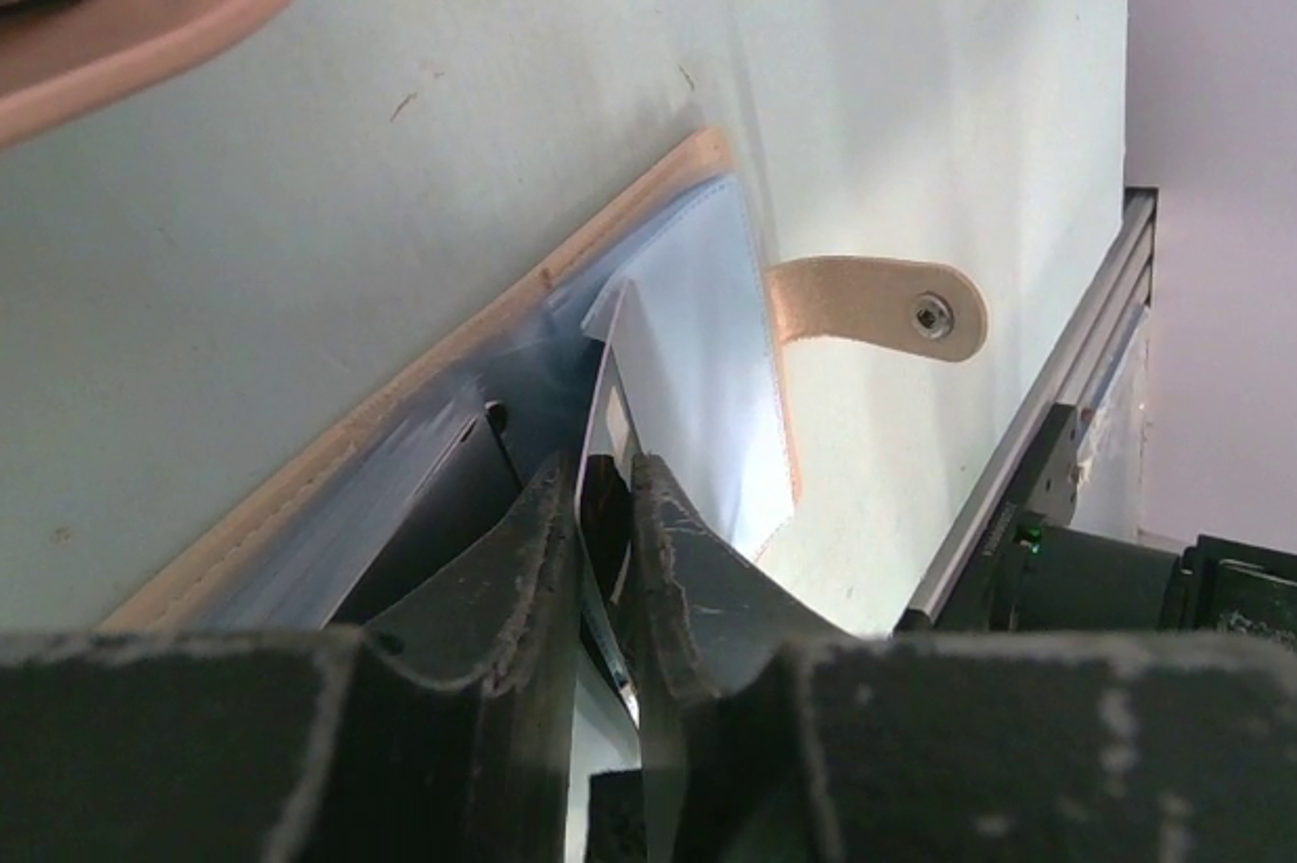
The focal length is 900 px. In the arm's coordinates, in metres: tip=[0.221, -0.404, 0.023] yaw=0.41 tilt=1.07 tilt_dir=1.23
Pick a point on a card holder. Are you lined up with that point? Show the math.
Card holder: pixel (271, 570)
Where the gripper would land if lowered vertically: (534, 454)
Offset right in the image ≈ -0.055 m
Offset up in the image ≈ -0.002 m
Image right, in the arm's axes = (cos(yaw), sin(yaw)) = (cos(0.41), sin(0.41)) = (0.917, 0.399)
Image up, in the arm's axes = (-sin(yaw), cos(yaw)) = (-0.399, 0.917)
Move = offset right × image right + offset up × image up = -0.055 × (0.917, 0.399) + (-0.002) × (-0.399, 0.917) = (-0.050, -0.024) m
New position = tip + move = (0.221, -0.404) + (-0.050, -0.024) = (0.171, -0.428) m
Length of the move = √((-0.050)² + (-0.024)²) = 0.055 m
Lined up (within 0.02 m)? 0.055 ≥ 0.02, so no
